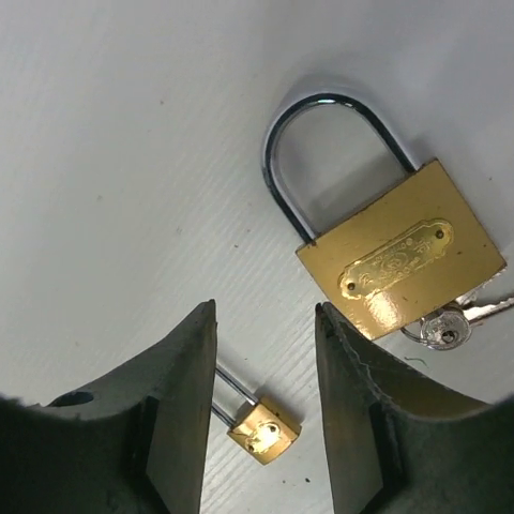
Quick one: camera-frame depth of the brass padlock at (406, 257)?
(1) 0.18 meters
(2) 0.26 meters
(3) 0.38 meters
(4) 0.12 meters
(1)
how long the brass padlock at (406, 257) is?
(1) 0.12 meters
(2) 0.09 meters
(1)
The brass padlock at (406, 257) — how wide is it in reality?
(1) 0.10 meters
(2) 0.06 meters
(2)
